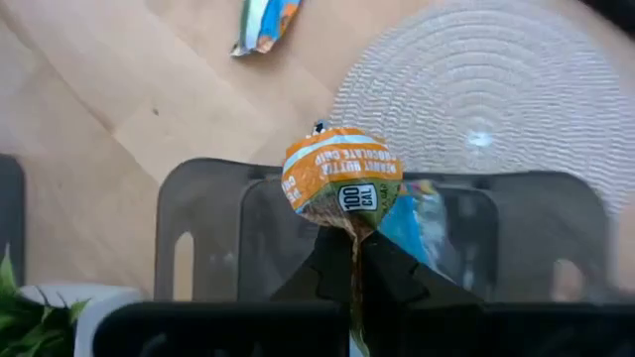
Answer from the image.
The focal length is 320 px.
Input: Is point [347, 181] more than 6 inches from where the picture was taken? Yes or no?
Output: No
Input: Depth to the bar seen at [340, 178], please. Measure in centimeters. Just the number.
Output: 8.9
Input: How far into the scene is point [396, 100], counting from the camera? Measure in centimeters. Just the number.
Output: 22.7
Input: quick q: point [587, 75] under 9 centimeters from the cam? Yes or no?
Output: No
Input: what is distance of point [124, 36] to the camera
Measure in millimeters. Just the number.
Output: 257
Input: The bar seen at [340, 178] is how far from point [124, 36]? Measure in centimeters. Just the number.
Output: 26.2
